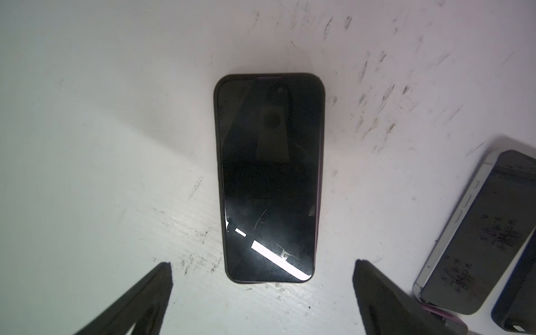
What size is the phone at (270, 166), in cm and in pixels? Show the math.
True span ≈ 15.0 cm
Edges: (269, 74), (272, 281)
Span in the image = √((272 - 269)² + (281 - 74)²) = 207 px
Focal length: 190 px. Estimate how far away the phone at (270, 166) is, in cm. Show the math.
Distance from the camera = focal length · true span / span in the image = 190 · 15.0 / 207 = 13.8 cm
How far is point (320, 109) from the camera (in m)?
0.13
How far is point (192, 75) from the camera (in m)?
0.13
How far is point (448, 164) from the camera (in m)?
0.16
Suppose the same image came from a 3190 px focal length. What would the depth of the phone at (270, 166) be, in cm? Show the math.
Distance from the camera = focal length · true span / span in the image = 3190 · 15.0 / 207 = 231.2 cm
